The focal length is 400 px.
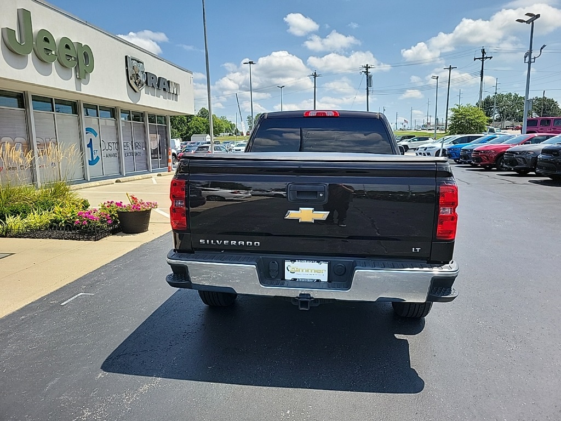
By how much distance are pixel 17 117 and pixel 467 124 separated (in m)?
40.7

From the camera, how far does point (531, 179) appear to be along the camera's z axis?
15516 millimetres

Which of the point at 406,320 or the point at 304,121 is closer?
the point at 406,320

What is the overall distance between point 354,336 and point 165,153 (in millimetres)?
21066

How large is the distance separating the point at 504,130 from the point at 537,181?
51400 millimetres

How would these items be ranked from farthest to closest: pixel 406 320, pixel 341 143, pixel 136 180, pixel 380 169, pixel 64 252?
pixel 136 180 → pixel 64 252 → pixel 341 143 → pixel 406 320 → pixel 380 169

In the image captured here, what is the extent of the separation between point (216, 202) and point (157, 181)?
14792 mm

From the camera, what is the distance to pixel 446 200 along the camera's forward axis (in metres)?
2.82

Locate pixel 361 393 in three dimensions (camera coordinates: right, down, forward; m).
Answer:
(0.57, 1.27, 2.80)

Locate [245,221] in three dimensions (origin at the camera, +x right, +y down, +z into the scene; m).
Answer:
(-0.27, 0.08, 3.10)

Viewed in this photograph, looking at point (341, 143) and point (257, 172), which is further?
point (341, 143)

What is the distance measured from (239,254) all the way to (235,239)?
4.9 inches

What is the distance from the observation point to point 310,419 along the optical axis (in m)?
2.55

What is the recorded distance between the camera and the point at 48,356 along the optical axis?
3314 millimetres

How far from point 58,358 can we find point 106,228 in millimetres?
4334

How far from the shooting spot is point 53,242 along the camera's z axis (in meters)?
6.86

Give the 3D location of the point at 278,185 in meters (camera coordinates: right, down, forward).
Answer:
(-0.02, -0.19, 2.98)

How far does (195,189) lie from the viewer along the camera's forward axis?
122 inches

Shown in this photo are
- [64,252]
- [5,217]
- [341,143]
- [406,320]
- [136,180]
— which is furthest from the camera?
[136,180]

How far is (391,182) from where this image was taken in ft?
9.43

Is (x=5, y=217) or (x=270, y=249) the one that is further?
(x=5, y=217)

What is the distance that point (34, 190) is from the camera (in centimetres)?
817

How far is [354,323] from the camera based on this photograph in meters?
3.87
